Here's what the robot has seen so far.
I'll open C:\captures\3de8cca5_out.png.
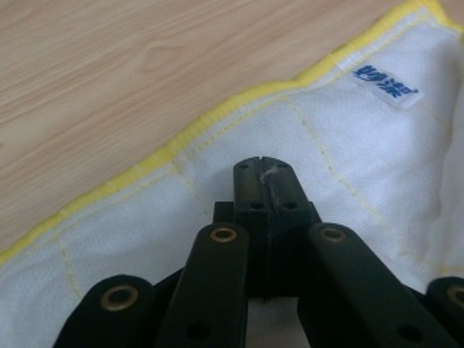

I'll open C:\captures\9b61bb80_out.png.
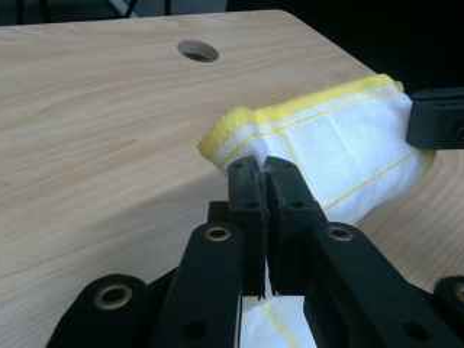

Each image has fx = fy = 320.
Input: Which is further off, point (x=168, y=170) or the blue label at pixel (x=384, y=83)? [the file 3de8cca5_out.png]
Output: The blue label at pixel (x=384, y=83).
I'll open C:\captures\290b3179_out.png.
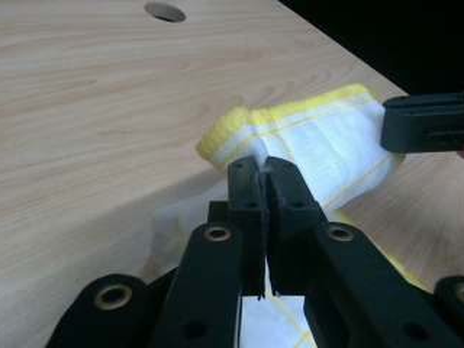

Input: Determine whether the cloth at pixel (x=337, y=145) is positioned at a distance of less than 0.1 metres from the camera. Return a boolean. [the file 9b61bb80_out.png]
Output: False
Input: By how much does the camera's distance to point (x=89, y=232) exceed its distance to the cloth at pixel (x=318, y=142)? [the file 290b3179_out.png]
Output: 0.037 metres.
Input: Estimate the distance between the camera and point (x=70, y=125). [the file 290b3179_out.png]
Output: 0.219 metres.
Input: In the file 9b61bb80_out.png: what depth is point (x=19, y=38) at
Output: 0.300 metres.
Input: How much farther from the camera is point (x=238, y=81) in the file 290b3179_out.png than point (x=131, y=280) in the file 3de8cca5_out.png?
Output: 0.263 metres.
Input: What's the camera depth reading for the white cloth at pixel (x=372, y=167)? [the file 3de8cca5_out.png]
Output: 0.116 metres.
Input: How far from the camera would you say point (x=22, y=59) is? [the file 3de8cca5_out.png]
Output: 0.138 metres.
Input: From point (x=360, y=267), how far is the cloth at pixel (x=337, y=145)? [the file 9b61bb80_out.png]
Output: 0.083 metres.
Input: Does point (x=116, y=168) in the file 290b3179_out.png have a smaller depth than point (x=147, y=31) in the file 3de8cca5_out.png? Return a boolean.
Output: False
